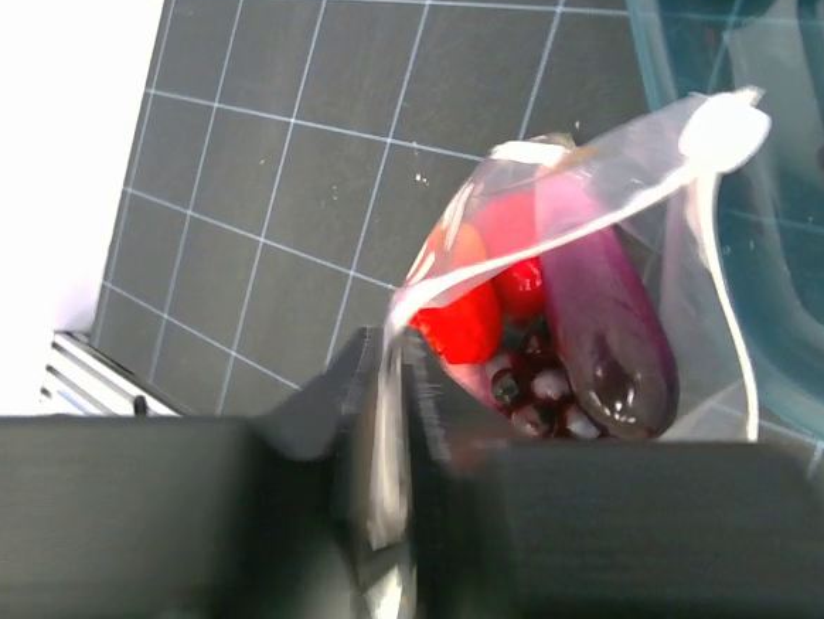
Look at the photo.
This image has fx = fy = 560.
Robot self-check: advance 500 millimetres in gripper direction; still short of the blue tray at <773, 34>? No.
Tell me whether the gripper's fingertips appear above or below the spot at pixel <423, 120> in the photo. In the photo, the gripper's fingertips are below the spot at pixel <423, 120>.
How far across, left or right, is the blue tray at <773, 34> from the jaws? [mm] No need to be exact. About 213 millimetres to the right.
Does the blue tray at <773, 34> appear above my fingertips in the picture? Yes.
